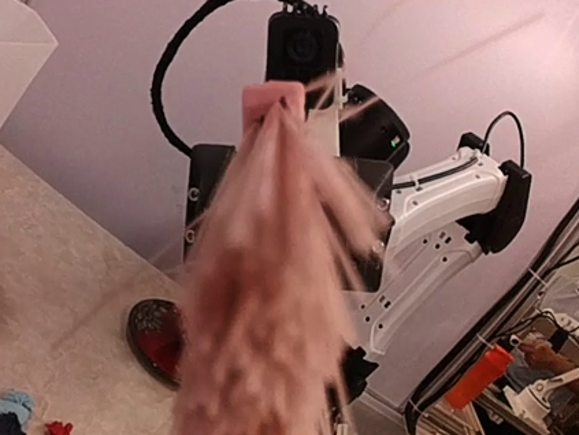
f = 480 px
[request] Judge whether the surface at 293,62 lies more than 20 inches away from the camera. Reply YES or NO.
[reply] NO.
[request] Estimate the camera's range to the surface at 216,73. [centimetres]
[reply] Approx. 74.1 centimetres.
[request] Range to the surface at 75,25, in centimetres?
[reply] Approx. 74.2 centimetres.
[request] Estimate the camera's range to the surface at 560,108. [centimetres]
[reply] Approx. 71.0 centimetres.
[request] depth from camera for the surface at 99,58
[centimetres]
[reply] Approx. 75.3 centimetres.
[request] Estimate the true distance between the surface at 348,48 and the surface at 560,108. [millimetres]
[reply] Approx. 370 millimetres.
